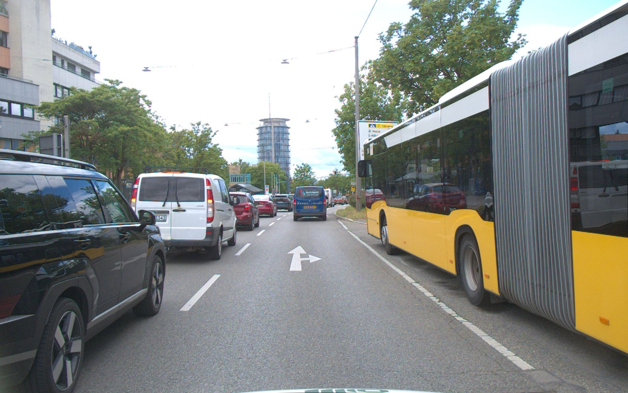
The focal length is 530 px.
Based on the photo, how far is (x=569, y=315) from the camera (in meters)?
4.94

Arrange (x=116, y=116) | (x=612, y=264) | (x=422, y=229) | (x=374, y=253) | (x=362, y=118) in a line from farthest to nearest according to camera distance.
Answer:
(x=116, y=116)
(x=362, y=118)
(x=374, y=253)
(x=422, y=229)
(x=612, y=264)

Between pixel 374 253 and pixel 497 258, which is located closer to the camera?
pixel 497 258

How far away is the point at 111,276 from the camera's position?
4689 mm

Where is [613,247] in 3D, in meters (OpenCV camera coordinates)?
(2.32, 0.40, 4.15)

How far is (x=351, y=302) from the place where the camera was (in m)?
7.51

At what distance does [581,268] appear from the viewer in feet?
15.1

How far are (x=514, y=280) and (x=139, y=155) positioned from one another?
52464mm

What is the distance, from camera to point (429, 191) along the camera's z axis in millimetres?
9438

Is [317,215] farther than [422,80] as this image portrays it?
Yes

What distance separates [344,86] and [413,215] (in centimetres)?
2897

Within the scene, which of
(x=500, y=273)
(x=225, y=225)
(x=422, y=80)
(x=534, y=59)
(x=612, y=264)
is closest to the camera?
(x=612, y=264)

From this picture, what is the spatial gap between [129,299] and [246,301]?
2.47 meters

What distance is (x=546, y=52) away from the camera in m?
6.11

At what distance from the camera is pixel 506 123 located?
595 centimetres

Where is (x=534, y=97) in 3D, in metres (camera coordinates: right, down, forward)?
(2.18, -0.92, 5.33)

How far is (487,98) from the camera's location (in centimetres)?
638

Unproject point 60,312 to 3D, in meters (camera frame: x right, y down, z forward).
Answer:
(-1.82, 0.79, 3.71)

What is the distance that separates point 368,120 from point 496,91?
30.9m

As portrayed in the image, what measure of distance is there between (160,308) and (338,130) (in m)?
31.0

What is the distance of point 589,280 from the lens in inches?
177

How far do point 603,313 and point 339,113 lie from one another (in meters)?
31.8

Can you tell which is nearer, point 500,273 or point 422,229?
point 500,273
